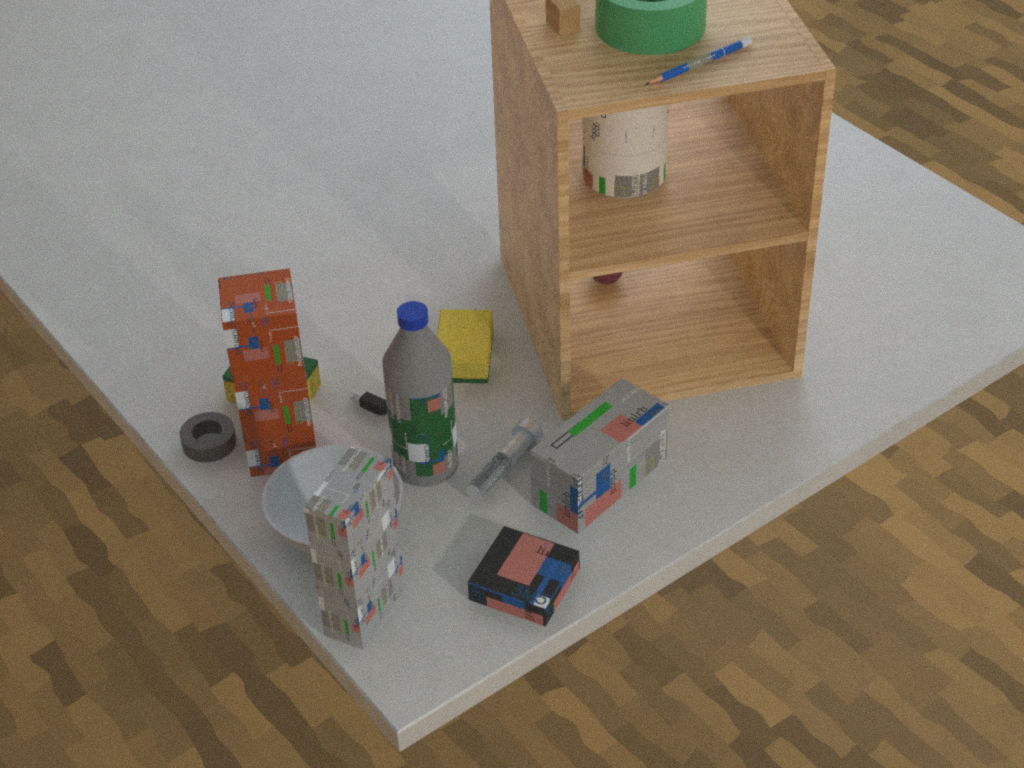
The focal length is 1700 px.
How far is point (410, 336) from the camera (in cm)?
163.1
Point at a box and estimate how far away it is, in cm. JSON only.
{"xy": [355, 546], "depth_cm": 150.0}
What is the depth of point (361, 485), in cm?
149.6
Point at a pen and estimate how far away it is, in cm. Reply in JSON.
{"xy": [701, 60], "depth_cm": 159.4}
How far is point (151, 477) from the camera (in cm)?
290.2
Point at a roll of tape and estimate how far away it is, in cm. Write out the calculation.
Pixel: (209, 447)
Endpoints: (181, 442), (234, 432)
Apparent size = sqrt((234 - 181)**2 + (442 - 432)**2) = 54 px
Actual size ~ 5.6 cm
Depth = focal length * actual size / apparent size = 1700 * 5.6 / 54 = 176.3 cm
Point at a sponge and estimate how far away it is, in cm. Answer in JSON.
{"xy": [467, 343], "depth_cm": 185.6}
